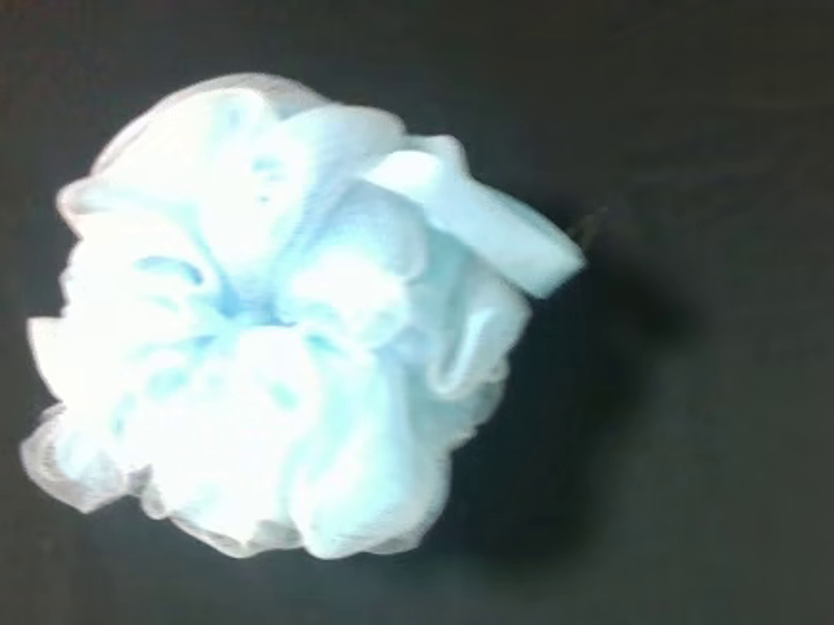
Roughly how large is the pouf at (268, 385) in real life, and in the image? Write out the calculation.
Actual size ≈ 13.8 cm
Endpoints: (215, 546), (361, 108)
Apparent size = √((361 - 215)² + (546 - 108)²) = 462 px
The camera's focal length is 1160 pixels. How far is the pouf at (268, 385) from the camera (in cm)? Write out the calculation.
Distance from the camera = focal length · actual size / apparent size = 1160 · 13.8 / 462 = 34.6 cm
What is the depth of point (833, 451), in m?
0.406
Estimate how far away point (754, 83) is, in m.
0.422
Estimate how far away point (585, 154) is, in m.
0.423
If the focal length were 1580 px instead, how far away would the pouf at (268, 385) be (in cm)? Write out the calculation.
Distance from the camera = focal length · actual size / apparent size = 1580 · 13.8 / 462 = 47.2 cm
